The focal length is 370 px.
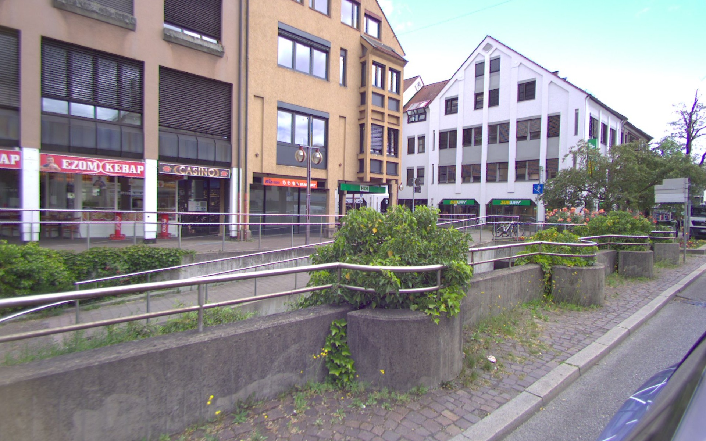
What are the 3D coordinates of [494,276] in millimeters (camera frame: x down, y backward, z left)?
(2850, -18028, -7214)

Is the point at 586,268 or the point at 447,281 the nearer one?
the point at 586,268

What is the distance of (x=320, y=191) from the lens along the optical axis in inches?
851

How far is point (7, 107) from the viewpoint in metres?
11.0

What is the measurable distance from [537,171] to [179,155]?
2775cm

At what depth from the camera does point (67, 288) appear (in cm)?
936

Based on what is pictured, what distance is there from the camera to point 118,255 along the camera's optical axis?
10.7 metres

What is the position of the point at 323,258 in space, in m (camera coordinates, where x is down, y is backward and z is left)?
(0.44, -3.94, 0.26)

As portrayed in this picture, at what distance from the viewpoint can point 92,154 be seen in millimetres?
12729

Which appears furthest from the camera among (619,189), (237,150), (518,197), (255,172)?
(518,197)

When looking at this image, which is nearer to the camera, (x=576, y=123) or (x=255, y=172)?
(x=255, y=172)

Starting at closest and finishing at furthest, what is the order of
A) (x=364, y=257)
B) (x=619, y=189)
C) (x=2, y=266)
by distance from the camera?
(x=364, y=257) < (x=2, y=266) < (x=619, y=189)

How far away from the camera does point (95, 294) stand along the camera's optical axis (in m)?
9.71

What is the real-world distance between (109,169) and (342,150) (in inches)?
418

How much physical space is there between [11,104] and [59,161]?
192 centimetres

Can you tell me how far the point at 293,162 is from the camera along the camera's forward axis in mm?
17462

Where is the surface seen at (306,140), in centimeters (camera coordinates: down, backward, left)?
(-367, -1829, 210)

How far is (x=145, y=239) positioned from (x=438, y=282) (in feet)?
35.4

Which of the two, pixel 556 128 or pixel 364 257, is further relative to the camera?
pixel 556 128

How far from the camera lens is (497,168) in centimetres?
3262

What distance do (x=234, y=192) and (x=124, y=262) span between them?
5532mm

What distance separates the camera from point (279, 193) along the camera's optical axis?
19853 mm

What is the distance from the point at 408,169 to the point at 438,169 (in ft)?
14.3
